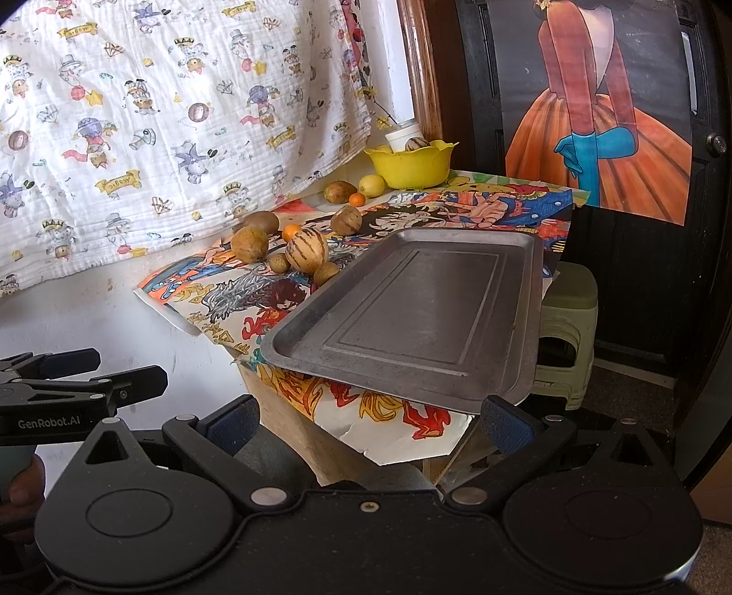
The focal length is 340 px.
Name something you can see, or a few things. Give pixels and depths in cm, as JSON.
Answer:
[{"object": "empty metal tray", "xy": [412, 316], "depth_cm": 29.8}, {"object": "striped melon", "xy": [305, 251], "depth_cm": 38.3}, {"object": "yellow-brown mango", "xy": [250, 245], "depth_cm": 43.6}, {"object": "green plastic stool", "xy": [567, 330], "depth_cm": 78.4}, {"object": "yellow bowl", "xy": [412, 166], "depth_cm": 67.8}]

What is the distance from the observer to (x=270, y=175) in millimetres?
571

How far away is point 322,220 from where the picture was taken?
614mm

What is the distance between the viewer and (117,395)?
142mm

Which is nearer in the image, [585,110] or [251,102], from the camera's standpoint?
[251,102]

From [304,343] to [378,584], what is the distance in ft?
0.833

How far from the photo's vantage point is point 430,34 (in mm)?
654

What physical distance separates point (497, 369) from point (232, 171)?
0.515 metres

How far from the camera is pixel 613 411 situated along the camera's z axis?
0.832 m

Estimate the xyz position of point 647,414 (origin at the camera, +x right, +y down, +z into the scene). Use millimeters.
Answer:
(872, 312, 777)

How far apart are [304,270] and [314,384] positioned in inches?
7.69

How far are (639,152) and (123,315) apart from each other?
4.104ft

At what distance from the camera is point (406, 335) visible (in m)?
0.275

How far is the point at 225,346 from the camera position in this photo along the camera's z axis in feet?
0.911

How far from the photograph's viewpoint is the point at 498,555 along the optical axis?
40mm

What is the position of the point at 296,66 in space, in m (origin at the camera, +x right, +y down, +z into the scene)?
(-0.140, -0.479, 0.520)

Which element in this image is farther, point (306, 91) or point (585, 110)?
point (585, 110)

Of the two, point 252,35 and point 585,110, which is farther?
point 585,110
